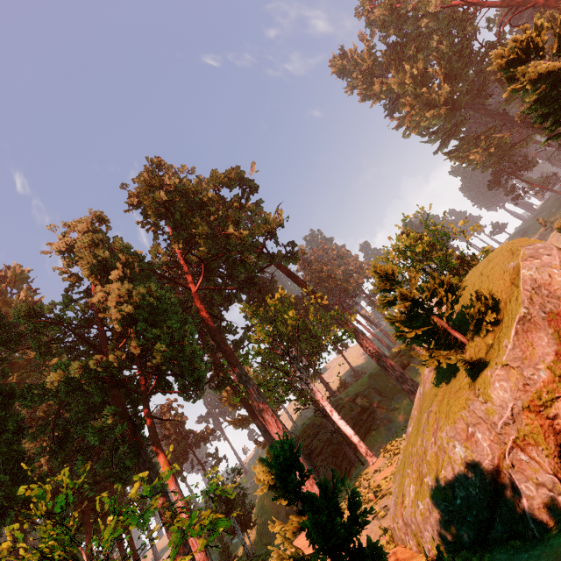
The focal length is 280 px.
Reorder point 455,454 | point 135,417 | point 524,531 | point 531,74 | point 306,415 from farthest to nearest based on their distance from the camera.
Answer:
point 306,415
point 135,417
point 531,74
point 455,454
point 524,531

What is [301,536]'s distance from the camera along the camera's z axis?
16.0m

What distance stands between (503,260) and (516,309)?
2821 millimetres

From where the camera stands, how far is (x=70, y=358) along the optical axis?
2572 centimetres

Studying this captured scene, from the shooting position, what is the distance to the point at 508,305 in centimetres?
722

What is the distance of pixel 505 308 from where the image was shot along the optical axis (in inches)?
290

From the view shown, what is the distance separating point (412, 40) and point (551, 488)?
75581 mm

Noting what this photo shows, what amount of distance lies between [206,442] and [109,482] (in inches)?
660

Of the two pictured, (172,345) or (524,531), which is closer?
(524,531)

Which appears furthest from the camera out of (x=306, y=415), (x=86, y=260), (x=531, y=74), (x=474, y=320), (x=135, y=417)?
(x=306, y=415)

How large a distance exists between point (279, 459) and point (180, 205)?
3132 cm

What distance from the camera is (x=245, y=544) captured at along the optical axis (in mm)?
24047

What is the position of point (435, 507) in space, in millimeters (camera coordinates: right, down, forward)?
(3673, 5380, 6660)

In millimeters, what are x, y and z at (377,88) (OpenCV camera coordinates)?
(22488, -44468, 65125)

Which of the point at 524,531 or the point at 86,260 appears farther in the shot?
the point at 86,260

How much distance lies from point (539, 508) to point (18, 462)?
81.3 feet

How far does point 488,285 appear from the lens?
28.6 ft

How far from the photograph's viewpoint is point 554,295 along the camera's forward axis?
6.70m

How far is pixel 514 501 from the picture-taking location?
543 cm

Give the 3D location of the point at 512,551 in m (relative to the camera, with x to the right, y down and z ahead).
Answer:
(4.17, 4.88, 5.04)

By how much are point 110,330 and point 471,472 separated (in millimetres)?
26242

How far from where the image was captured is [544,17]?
4019 cm

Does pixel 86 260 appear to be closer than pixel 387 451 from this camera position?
No
